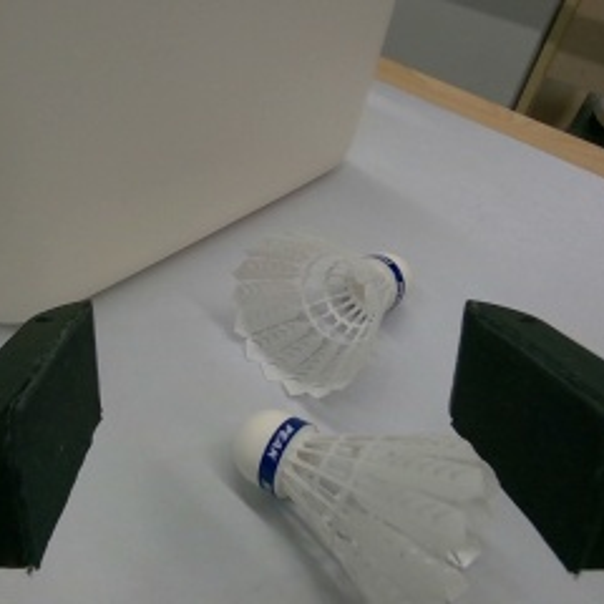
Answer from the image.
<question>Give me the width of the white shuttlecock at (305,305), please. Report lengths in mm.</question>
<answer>61</answer>
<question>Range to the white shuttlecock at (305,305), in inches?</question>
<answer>9</answer>
